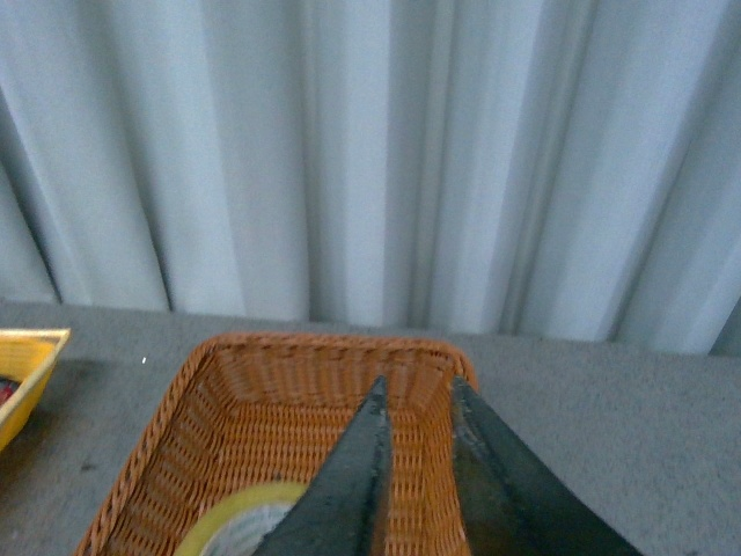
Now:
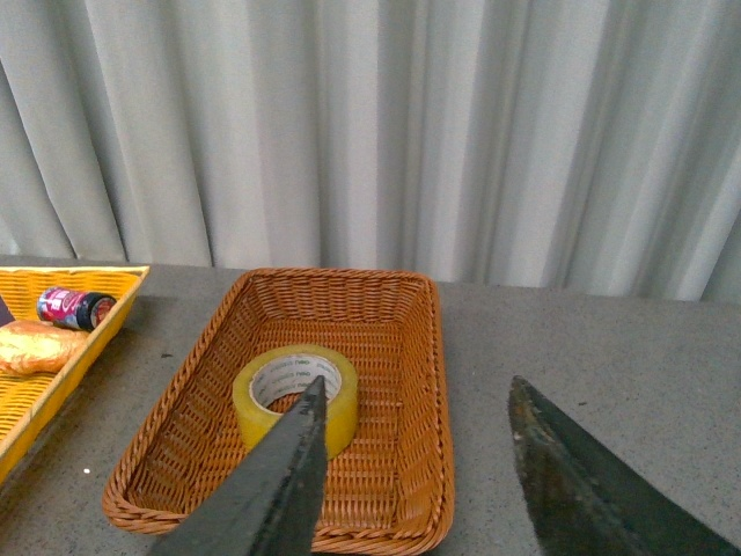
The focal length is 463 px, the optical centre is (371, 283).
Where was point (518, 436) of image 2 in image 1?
on the gripper
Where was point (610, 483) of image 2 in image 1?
on the gripper
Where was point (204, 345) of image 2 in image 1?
[127, 489]
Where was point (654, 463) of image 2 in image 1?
out of view
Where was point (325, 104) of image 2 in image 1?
[315, 102]
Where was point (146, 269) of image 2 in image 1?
[66, 333]
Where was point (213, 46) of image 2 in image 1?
[152, 18]
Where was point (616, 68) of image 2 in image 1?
[728, 53]
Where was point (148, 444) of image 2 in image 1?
out of view
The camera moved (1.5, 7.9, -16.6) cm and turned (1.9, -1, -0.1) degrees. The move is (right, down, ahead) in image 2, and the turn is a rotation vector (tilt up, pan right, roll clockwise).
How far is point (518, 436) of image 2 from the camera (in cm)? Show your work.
Same point in image 1: it moves with the camera, so can't triangulate
Depth by eye ≈ 9.2 cm
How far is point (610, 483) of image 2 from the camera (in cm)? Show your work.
Same point in image 1: it moves with the camera, so can't triangulate
Depth by eye ≈ 6.8 cm
